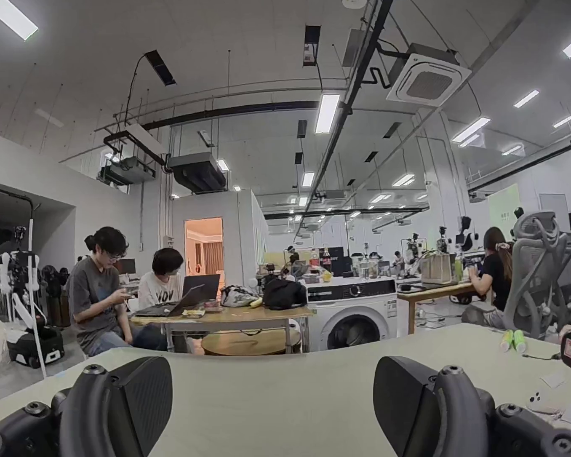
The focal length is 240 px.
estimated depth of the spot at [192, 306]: 1.260 meters
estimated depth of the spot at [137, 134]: 3.513 meters
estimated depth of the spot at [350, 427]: 0.437 meters
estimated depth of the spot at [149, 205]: 5.696 meters
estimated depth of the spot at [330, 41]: 3.999 meters
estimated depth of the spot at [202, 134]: 6.897 meters
